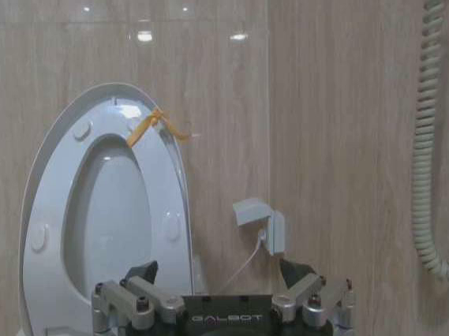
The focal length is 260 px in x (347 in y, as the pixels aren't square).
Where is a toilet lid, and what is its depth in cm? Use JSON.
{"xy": [105, 207], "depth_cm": 62.5}
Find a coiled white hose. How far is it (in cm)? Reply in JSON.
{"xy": [445, 268], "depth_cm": 27.3}
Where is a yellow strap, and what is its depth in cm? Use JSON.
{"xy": [157, 115], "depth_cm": 60.6}
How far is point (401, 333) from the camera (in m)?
0.362
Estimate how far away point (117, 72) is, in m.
0.869
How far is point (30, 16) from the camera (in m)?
0.820
